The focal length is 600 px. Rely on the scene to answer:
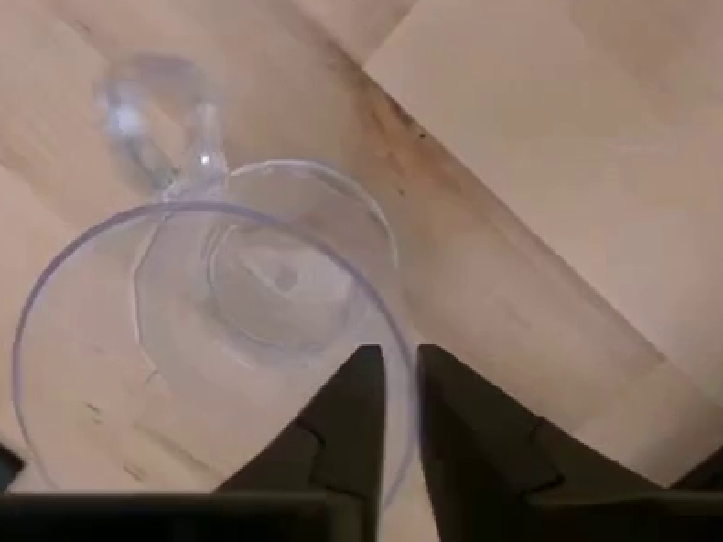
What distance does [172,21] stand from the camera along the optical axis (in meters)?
0.16

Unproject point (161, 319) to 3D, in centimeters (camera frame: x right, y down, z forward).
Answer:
(-6.2, 1.5, 18.4)

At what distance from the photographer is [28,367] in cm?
19.4

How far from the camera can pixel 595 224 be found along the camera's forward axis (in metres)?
0.17

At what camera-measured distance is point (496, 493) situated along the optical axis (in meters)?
0.07

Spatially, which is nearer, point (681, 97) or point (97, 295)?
point (681, 97)

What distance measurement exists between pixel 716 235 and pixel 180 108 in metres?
0.15

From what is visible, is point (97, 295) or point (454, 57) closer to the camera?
point (454, 57)

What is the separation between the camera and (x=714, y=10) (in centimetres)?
14.8

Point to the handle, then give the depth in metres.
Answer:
(158,125), 0.166 metres

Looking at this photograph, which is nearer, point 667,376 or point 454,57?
point 454,57

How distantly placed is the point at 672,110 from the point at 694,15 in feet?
0.08

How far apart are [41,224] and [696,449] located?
212 mm

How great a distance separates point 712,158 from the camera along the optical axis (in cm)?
15.8

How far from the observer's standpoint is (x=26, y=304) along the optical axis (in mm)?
187

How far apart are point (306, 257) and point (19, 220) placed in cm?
9.1

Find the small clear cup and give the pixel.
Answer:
[220, 326]

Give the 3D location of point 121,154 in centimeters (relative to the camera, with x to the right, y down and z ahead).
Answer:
(-7.0, -3.4, 17.0)

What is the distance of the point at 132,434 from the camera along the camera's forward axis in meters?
0.20
